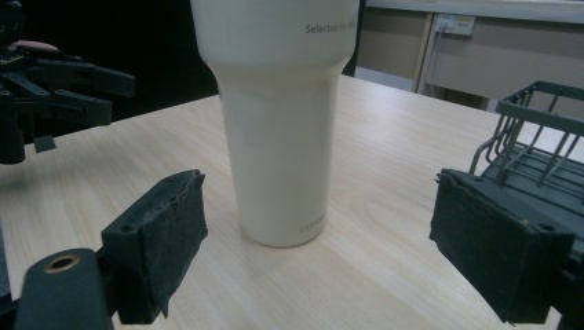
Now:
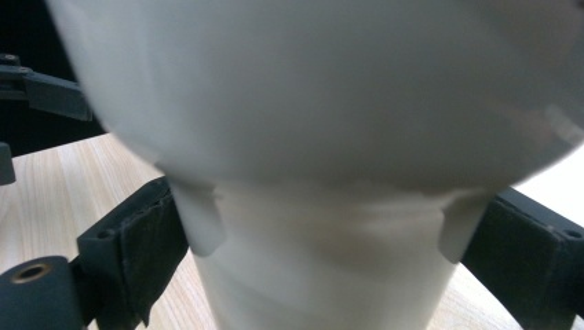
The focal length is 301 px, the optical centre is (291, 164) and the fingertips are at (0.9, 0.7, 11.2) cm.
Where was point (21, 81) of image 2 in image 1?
[89, 72]
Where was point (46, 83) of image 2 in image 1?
[106, 71]
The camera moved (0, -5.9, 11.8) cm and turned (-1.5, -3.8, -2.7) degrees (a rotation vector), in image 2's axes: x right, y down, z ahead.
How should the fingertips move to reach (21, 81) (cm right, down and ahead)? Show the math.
Same point in image 1: (89, 72)
Lens distortion: small
Corrected for the turn = (89, 72) rotated by (1.5, 3.8, 2.7) degrees = (120, 59)
Parallax in x = 120 - 21 = 99 px
Pixels from centre = 120 - 291 = -171 px
Depth = (focal length * move right - pixels from centre * move ahead) / parallax = (301 * 0 - (-171) * 11.8) / 99 = (0 - (-2017.8)) / 99 = 2017.8 / 99 = 20.4 cm
Right of the camera ~ -18.5 cm
Down from the camera ~ -5.7 cm
From the fingertips = (right, down, depth) - fingertips = (-18.5, -5.7, 20.4) - (0.9, 0.7, 11.2) = (-19.4, -6.4, 9.2) cm
Would closing now pinch that exact spot? no
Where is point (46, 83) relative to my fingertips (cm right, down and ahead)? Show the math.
Same point in image 1: (106, 71)
Lens distortion: small
Corrected for the turn = (106, 71) rotated by (1.5, 3.8, 2.7) degrees = (136, 58)
Parallax in x = 136 - 46 = 90 px
Pixels from centre = 136 - 291 = -155 px
Depth = (focal length * move right - pixels from centre * move ahead) / parallax = (301 * 0 - (-155) * 11.8) / 90 = (0 - (-1829)) / 90 = 1829 / 90 = 20.3 cm
Right of the camera ~ -16.8 cm
Down from the camera ~ -5.6 cm
From the fingertips = (right, down, depth) - fingertips = (-16.8, -5.6, 20.3) - (0.9, 0.7, 11.2) = (-17.7, -6.3, 9.1) cm
Would closing now pinch that exact spot? no
